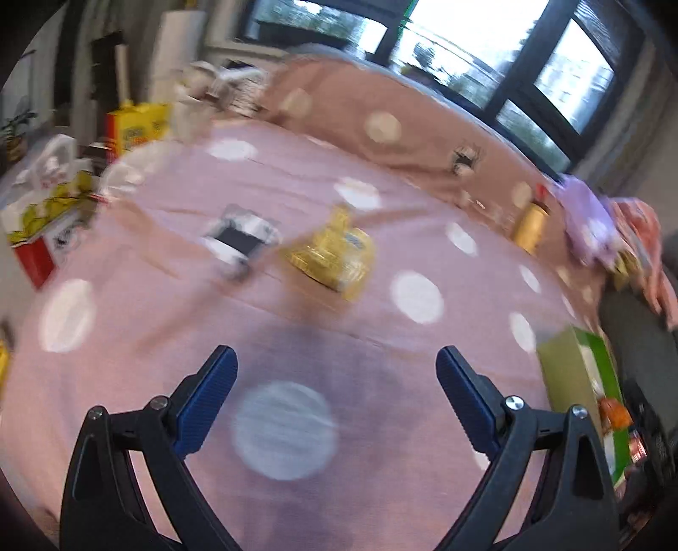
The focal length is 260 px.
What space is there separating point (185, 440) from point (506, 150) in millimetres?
725

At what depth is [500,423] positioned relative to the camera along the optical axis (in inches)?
2.37

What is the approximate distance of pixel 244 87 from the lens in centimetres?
40.4

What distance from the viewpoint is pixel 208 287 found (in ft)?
0.604

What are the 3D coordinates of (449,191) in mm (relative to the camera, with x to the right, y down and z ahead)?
(249, -195, 530)

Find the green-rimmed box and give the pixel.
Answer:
(581,373)

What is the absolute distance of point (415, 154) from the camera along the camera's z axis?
499 mm

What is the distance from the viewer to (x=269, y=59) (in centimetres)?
47.6

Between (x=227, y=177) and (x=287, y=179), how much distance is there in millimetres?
80

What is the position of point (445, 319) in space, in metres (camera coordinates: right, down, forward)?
(0.118, 0.047, 0.269)

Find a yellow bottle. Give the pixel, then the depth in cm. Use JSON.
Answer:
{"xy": [531, 224], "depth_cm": 51.4}

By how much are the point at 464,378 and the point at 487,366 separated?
21.0 centimetres

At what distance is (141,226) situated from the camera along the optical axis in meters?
0.183

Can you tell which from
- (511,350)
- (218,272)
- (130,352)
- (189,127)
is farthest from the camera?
(189,127)

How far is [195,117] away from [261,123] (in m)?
0.141

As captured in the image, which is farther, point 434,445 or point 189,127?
point 189,127

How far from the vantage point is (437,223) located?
0.400 meters

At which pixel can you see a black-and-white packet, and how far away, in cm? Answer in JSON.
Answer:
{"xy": [237, 241], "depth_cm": 22.7}

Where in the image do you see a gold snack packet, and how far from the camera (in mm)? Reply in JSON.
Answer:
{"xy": [333, 258], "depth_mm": 209}

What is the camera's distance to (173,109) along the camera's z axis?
14.57 inches

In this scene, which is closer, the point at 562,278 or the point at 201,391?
the point at 201,391
